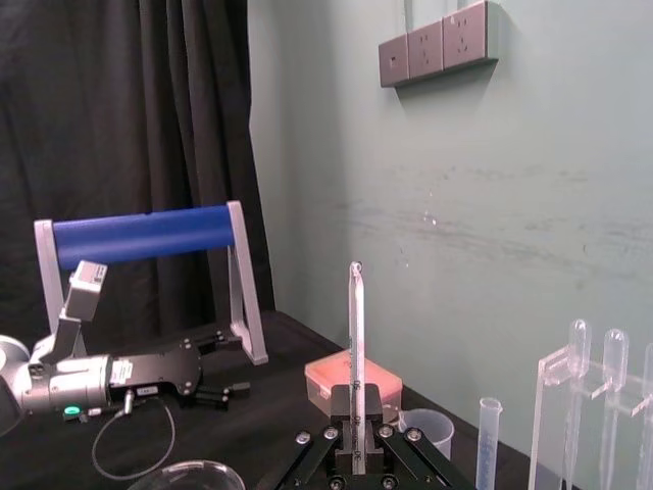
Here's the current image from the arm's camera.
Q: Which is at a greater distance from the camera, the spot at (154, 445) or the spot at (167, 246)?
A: spot at (167, 246)
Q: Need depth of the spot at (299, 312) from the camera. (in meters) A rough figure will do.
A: 1.50
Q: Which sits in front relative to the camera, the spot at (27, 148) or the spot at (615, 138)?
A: spot at (615, 138)
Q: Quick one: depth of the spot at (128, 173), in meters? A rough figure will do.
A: 1.15
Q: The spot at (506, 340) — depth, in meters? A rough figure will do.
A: 0.76
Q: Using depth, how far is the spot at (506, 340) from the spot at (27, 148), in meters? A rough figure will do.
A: 1.32
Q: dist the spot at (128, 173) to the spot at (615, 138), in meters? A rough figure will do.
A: 1.15
